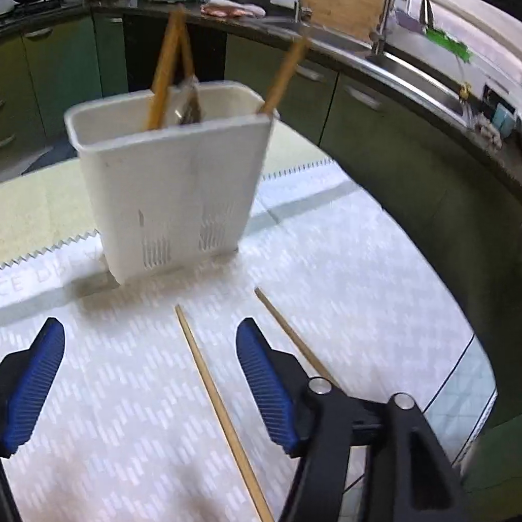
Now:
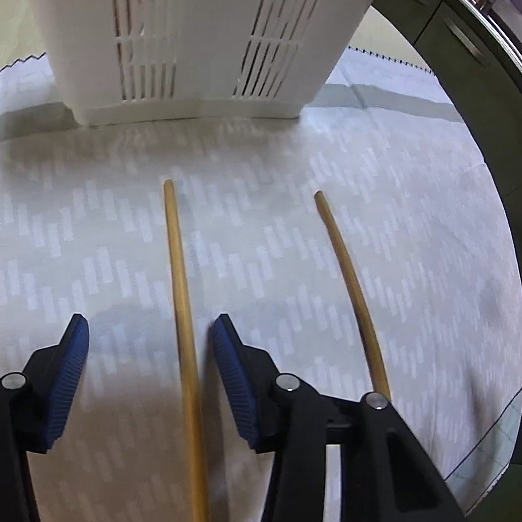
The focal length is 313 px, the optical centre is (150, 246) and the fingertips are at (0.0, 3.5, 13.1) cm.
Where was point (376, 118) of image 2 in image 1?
[287, 227]
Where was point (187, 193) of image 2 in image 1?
[187, 309]
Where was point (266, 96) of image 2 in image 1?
[216, 246]
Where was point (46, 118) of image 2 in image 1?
[98, 282]
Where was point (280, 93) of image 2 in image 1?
[223, 242]
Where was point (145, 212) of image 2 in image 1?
[169, 324]
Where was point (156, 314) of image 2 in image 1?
[188, 370]
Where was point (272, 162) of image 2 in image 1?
[227, 280]
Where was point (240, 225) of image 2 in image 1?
[218, 318]
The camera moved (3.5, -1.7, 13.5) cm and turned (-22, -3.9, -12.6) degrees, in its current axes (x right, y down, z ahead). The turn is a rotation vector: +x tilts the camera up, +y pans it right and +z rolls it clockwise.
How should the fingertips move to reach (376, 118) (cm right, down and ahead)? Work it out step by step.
Same point in image 1: (287, 227)
Lens distortion: too large to triangulate
Depth: about 16.5 cm
Right of the camera: about 16.1 cm
Down from the camera: about -9.1 cm
Offset = (right, down, depth) - fingertips = (16.1, -9.1, 16.5) - (0.0, 3.5, 13.1) = (16.1, -12.6, 3.4) cm
Between the fingers? no
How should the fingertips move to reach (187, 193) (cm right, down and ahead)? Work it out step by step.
Same point in image 1: (187, 309)
Lens distortion: too large to triangulate
Depth: about 14.6 cm
Right of the camera = (x - centre x) * depth / focal length = (187 - 150) * 14.6 / 313 = 1.7 cm
Down from the camera = (y - centre y) * depth / focal length = (193 - 246) * 14.6 / 313 = -2.5 cm
Offset = (right, down, depth) - fingertips = (1.7, -2.5, 14.6) - (0.0, 3.5, 13.1) = (1.7, -6.0, 1.5) cm
Between the fingers? no
